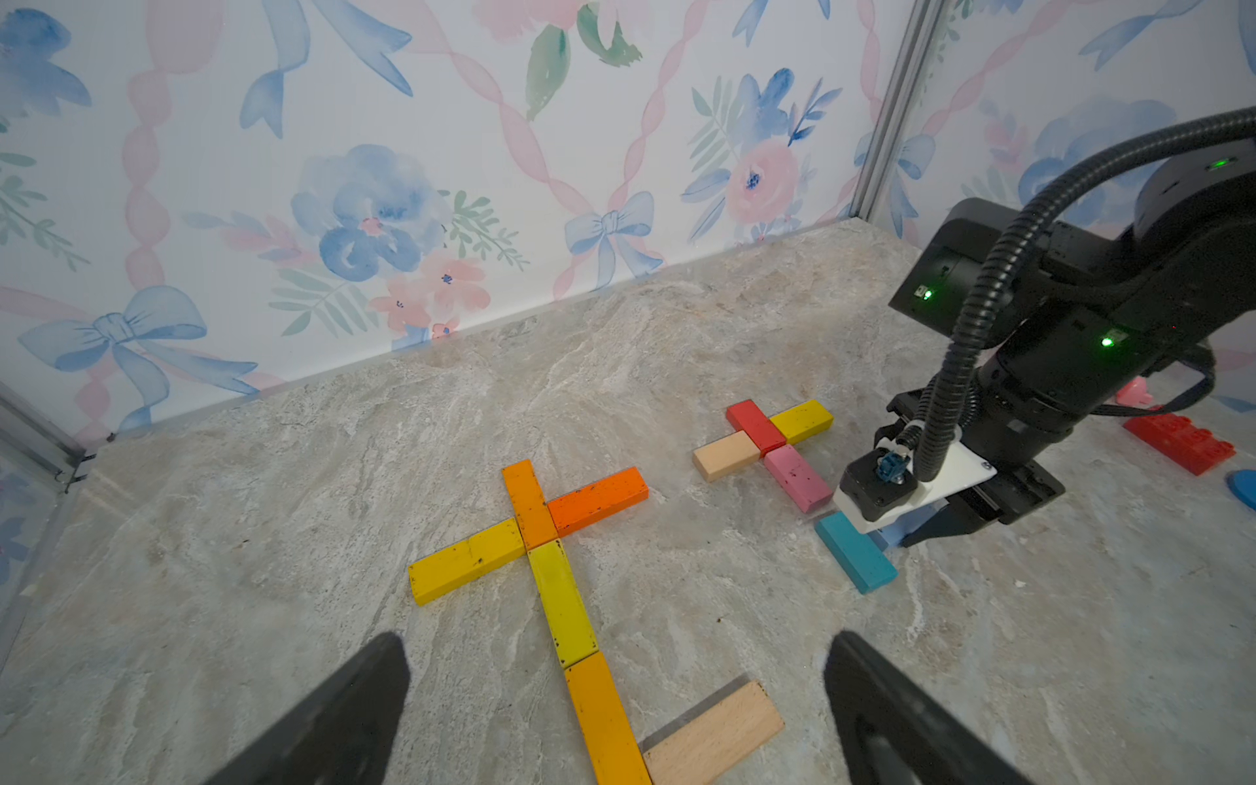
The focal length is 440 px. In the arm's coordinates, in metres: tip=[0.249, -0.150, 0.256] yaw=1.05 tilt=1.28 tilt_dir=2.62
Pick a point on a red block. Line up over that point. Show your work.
Red block: at (753, 424)
Going straight down, the gripper lands: below the image
Error right in the image ≈ 0.132 m
Error up in the image ≈ 0.274 m
Image right, in the arm's axes = (cos(yaw), sin(yaw)) = (cos(1.05), sin(1.05)) = (0.498, 0.867)
Image up, in the arm's axes = (-sin(yaw), cos(yaw)) = (-0.867, 0.498)
Move = error right × image right + error up × image up = 0.132 × (0.498, 0.867) + 0.274 × (-0.867, 0.498) = (-0.172, 0.251) m
New position = tip + move = (0.249, -0.150) + (-0.172, 0.251) = (0.077, 0.101) m
Length of the move = √((-0.172)² + 0.251²) = 0.304 m
Lined up before moving (within 0.02 m)? 0.304 ≥ 0.02, so no
